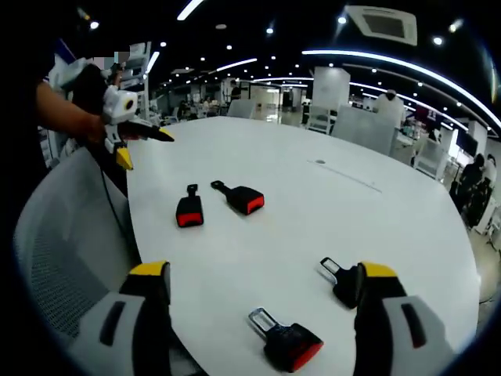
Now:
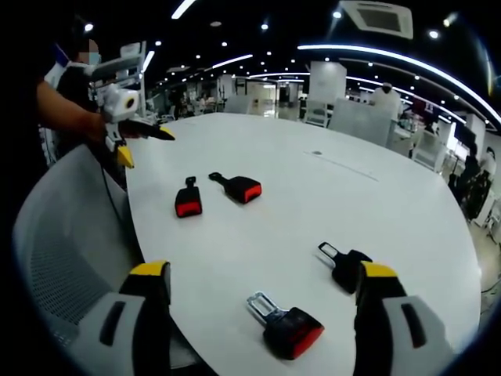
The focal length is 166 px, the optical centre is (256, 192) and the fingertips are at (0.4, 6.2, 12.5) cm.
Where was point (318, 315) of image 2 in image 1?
[317, 330]
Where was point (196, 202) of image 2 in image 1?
[198, 212]
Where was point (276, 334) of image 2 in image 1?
[277, 348]
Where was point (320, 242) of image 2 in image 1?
[322, 257]
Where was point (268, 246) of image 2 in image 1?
[270, 259]
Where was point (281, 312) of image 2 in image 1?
[282, 327]
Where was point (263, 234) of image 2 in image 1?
[265, 247]
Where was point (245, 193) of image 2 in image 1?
[247, 204]
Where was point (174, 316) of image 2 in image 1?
[175, 327]
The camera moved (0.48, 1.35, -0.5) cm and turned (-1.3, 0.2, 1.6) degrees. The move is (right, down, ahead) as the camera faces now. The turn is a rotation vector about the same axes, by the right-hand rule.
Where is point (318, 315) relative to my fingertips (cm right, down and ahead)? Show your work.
Same point in image 1: (317, 330)
Lens distortion: too large to triangulate
Depth by eye ≈ 14.4 cm
Right of the camera ≈ 7.3 cm
Down from the camera ≈ 14.4 cm
Offset = (right, down, depth) - fingertips = (7.3, 14.4, 14.4) - (0.4, 6.2, 12.5) = (6.9, 8.2, 1.9) cm
Between the fingers? no
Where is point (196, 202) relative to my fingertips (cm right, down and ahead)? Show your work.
Same point in image 1: (198, 212)
Lens distortion: small
Corrected for the turn = (198, 212) rotated by (1.3, -0.2, -1.6) degrees = (198, 210)
Parallax in y = 210 - 202 = 8 px, too small to triangulate
Depth by eye ≈ 28.4 cm
Right of the camera ≈ -10.7 cm
Down from the camera ≈ 1.8 cm
Offset = (right, down, depth) - fingertips = (-10.7, 1.8, 28.4) - (0.4, 6.2, 12.5) = (-11.1, -4.4, 15.9) cm
Between the fingers? no
